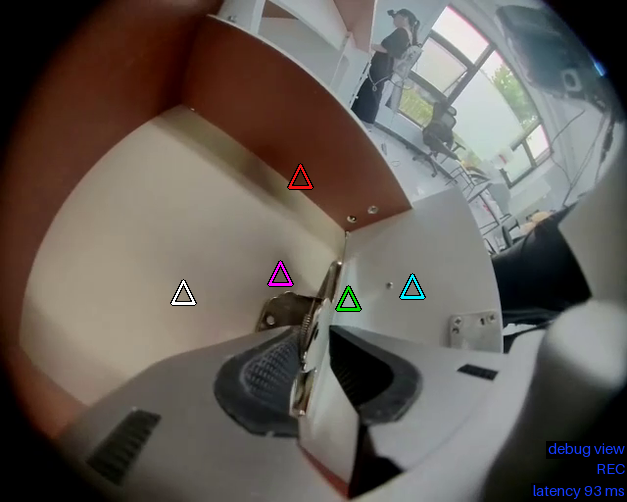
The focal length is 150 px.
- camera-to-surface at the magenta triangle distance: 13.8 cm
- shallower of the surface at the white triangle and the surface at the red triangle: the surface at the white triangle
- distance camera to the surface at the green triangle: 16.1 cm
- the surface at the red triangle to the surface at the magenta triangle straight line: 10.4 cm
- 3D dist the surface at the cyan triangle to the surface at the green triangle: 7.0 cm
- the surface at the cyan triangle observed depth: 11.9 cm
